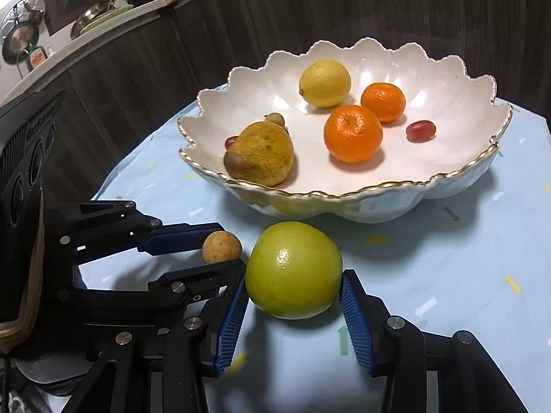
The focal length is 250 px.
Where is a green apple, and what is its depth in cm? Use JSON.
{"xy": [295, 265], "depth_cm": 9.7}
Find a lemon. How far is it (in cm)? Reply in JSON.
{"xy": [326, 82], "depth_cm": 22.6}
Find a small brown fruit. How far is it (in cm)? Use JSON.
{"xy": [222, 245], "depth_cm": 14.0}
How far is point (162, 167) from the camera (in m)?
0.267
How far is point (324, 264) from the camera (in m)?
0.100
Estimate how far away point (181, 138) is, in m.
0.303
